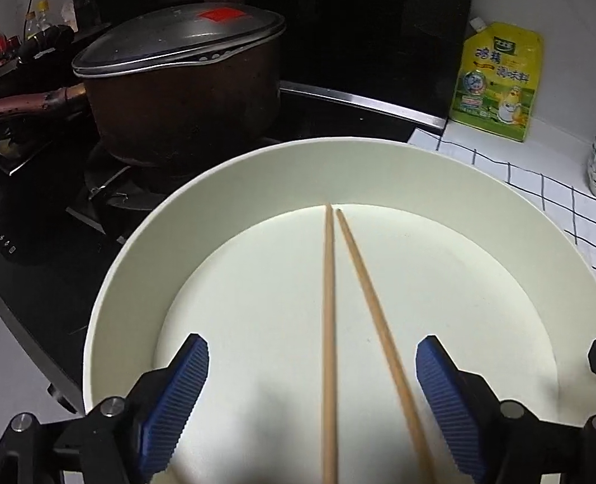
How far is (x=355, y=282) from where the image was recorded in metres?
0.226

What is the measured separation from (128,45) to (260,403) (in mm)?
253

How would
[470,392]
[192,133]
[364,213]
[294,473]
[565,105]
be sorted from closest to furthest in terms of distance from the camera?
[470,392] < [294,473] < [192,133] < [364,213] < [565,105]

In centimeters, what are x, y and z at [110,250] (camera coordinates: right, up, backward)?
(-17.1, -0.7, -28.0)

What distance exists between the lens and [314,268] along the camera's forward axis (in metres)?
0.234

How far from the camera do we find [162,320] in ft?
0.667

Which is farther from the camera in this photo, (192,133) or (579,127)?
(579,127)

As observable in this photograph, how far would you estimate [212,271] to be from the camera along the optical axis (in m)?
0.231

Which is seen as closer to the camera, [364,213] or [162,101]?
[162,101]

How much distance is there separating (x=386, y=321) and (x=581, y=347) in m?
0.135

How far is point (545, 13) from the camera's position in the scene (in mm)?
311

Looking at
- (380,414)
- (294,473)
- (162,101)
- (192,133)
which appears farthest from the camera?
(192,133)

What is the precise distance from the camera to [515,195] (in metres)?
0.209

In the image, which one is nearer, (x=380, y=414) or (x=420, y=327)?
(x=380, y=414)

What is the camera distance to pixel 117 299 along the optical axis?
15.9 cm

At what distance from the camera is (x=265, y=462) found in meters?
0.148

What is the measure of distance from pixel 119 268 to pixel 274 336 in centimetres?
9.7

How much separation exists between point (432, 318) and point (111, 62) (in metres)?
0.281

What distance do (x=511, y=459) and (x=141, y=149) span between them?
11.27 inches

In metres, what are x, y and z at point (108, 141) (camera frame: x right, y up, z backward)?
(-0.163, 0.087, -0.253)

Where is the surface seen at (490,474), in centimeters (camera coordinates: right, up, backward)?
(4.1, -5.1, -5.3)

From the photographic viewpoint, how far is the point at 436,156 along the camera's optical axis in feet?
0.775

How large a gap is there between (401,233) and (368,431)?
0.496 feet
